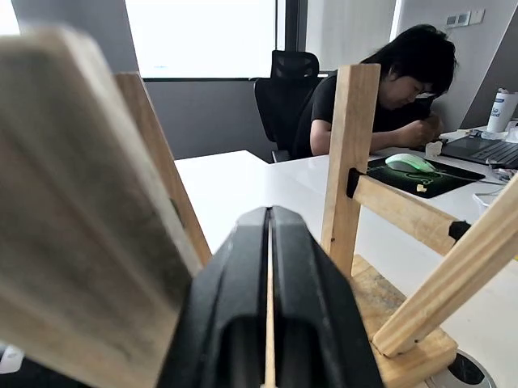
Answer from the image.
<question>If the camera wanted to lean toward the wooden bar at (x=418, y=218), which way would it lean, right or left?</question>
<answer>Right.</answer>
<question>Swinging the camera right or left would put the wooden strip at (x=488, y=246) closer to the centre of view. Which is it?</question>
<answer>Right.</answer>
